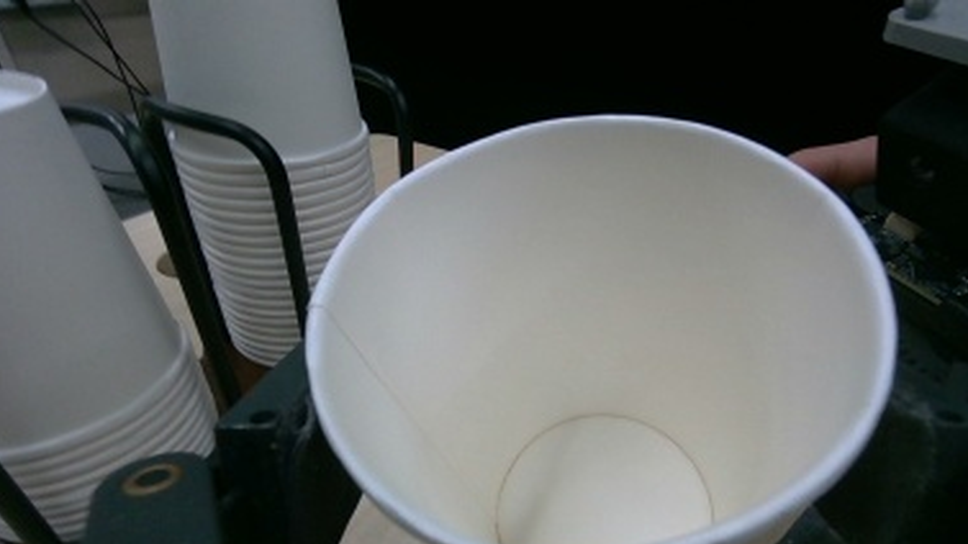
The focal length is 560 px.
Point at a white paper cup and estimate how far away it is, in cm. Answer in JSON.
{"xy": [602, 334], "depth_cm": 11.5}
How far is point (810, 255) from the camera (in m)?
0.072
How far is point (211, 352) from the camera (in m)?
0.189
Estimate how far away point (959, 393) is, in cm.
7.6
